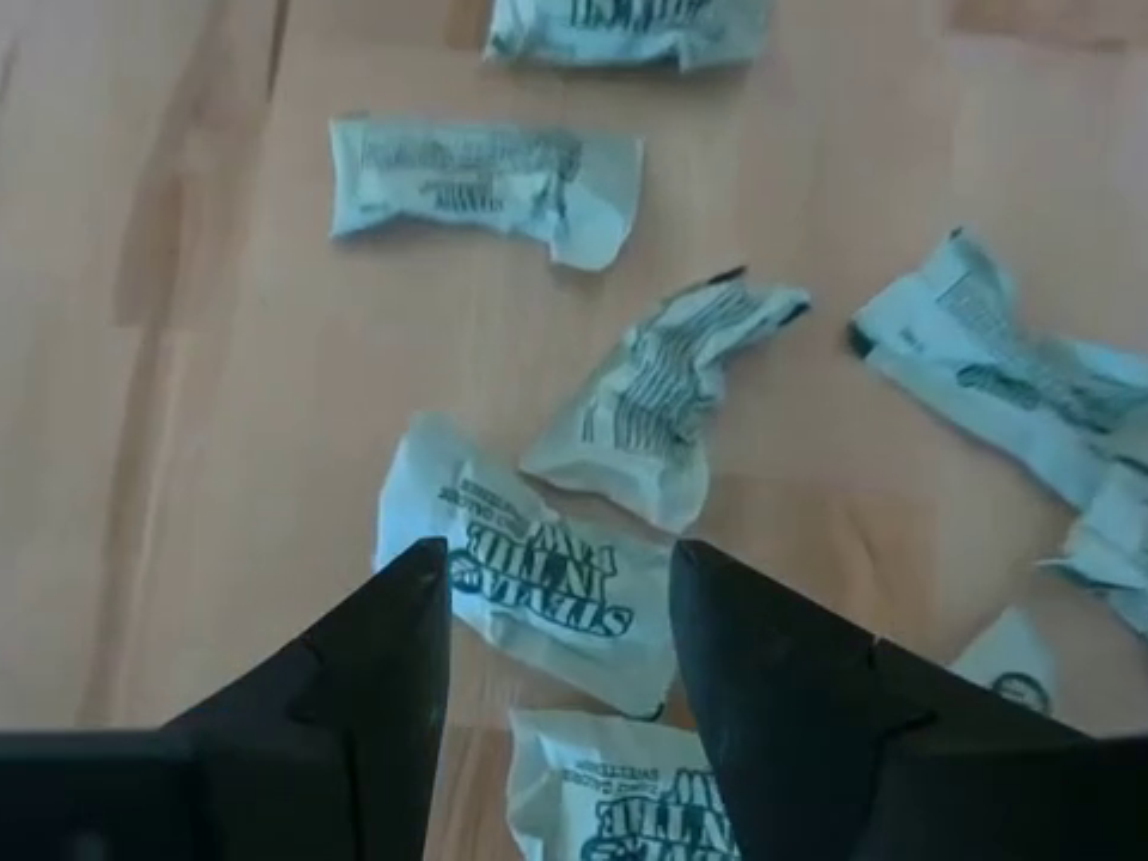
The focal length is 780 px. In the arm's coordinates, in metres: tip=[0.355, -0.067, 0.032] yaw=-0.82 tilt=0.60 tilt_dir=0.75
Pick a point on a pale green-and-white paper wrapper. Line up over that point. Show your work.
Pale green-and-white paper wrapper: at (558, 582)
Spot straight below the gripper: (554, 582)
Offset right in the image ~ 0.001 m
Offset up in the image ~ 0.001 m
Image right, in the arm's axes = (cos(yaw), sin(yaw)) = (cos(-0.82), sin(-0.82)) = (0.682, -0.731)
Image up, in the arm's axes = (-sin(yaw), cos(yaw)) = (0.731, 0.682)
Move = offset right * image right + offset up * image up = 0.001 * (0.682, -0.731) + 0.001 * (0.731, 0.682) = (0.001, 0.000) m
Target = tip + move = (0.355, -0.067) + (0.001, 0.000) = (0.356, -0.067) m
Distance to move = sqrt(0.001**2 + 0.000**2) = 0.001 m
Lined up to begin with (within 0.02 m)? 0.001 < 0.02, so yes
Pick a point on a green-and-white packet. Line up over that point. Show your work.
Green-and-white packet: at (541, 182)
Spot straight below the gripper: (554, 582)
Offset right in the image ~ -0.001 m
Offset up in the image ~ 0.071 m
Image right, in the arm's axes = (cos(yaw), sin(yaw)) = (cos(-0.82), sin(-0.82)) = (0.682, -0.731)
Image up, in the arm's axes = (-sin(yaw), cos(yaw)) = (0.731, 0.682)
Move = offset right * image right + offset up * image up = -0.001 * (0.682, -0.731) + 0.071 * (0.731, 0.682) = (0.051, 0.049) m
Target = tip + move = (0.355, -0.067) + (0.051, 0.049) = (0.406, -0.018) m
Distance to move = sqrt(0.051**2 + 0.049**2) = 0.071 m
Lined up to begin with (within 0.02 m)? 0.071 >= 0.02, so no
